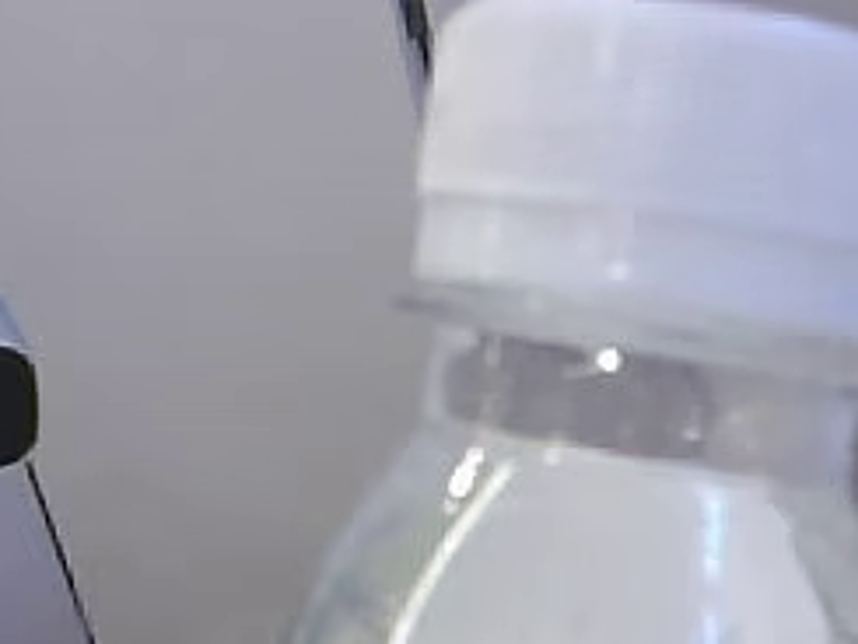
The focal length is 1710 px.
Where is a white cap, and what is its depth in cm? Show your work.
Location: (656, 159)
Endpoints: (658, 320), (703, 5)
Size in pixels = √((703 − 658)² + (320 − 5)²) = 318 px
True size ≈ 1.7 cm
Depth = focal length × true size ÷ size in pixels = 1710 × 1.7 ÷ 318 = 9.1 cm
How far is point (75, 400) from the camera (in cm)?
134.1
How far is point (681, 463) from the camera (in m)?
0.097
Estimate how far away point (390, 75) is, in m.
1.198
